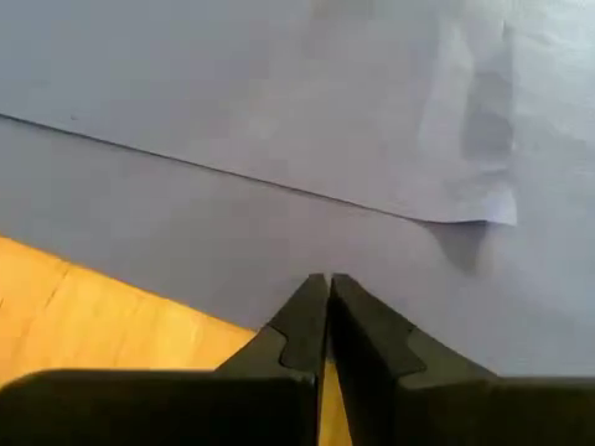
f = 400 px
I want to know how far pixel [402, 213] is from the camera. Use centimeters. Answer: Roughly 11.3 cm.
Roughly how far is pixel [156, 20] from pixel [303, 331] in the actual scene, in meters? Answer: Just about 0.116 m.
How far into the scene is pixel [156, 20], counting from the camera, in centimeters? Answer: It's 13.2 cm away.
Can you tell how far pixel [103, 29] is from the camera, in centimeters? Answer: Maybe 12.9 cm.
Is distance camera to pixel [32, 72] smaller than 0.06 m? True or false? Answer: false
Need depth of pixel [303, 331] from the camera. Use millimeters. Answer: Somewhere near 72 mm.
